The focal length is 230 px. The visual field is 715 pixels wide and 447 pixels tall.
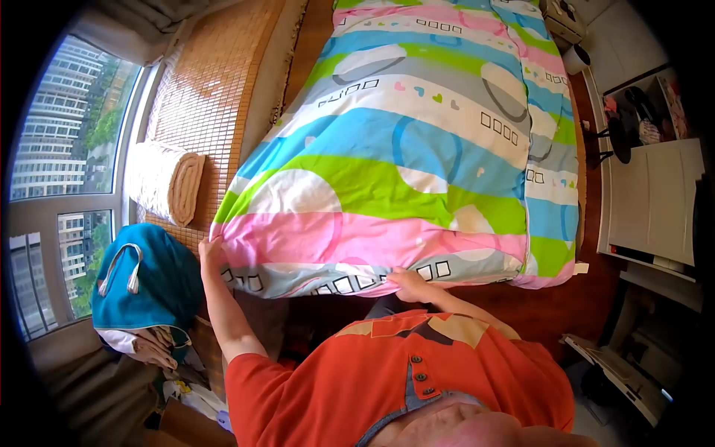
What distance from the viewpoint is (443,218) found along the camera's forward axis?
0.627 m

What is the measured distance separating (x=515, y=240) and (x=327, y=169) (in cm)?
66.2

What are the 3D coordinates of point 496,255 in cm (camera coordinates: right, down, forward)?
(44.2, 7.7, 65.1)

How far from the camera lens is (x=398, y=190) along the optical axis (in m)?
0.611

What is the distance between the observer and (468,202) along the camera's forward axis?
667 mm

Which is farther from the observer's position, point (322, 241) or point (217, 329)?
point (322, 241)

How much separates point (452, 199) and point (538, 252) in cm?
42.6

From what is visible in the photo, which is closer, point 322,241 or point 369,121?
point 369,121

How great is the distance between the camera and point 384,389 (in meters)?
0.213

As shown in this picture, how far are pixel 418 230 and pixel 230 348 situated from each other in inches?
21.51

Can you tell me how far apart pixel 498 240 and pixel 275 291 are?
723 millimetres

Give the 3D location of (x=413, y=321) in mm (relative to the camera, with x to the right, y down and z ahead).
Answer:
(84, 143, 341)

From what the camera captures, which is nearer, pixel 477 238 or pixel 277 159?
pixel 277 159

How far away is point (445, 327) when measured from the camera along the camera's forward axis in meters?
0.300

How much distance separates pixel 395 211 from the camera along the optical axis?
625mm

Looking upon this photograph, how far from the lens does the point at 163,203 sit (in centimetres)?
53.3

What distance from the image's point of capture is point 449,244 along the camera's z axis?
68.0 cm

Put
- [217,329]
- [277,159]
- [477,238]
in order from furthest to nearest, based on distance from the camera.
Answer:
1. [477,238]
2. [277,159]
3. [217,329]

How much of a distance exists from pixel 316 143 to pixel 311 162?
5.5 cm

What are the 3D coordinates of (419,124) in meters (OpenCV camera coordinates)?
(0.158, -0.290, 0.556)

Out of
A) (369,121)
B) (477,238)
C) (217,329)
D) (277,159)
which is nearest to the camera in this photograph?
(217,329)

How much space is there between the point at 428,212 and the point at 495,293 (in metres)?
1.815

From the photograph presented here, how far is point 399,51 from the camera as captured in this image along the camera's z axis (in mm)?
659
